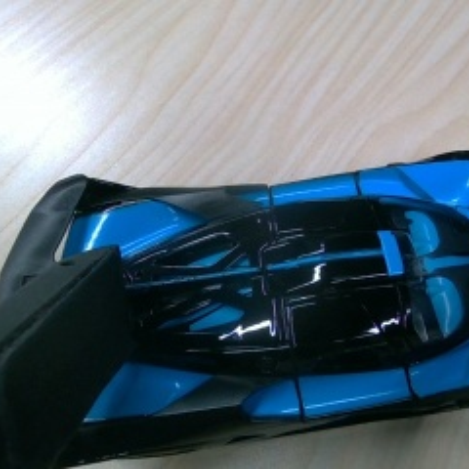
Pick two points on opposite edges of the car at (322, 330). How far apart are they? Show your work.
Real span ≈ 6.3 cm
Edge pixels: (310, 180), (331, 427)
Apparent span = √((331 - 310)² + (427 - 180)²) = 248 px
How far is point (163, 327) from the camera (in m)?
0.094
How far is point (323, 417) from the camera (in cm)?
9.3
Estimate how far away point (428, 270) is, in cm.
10.6
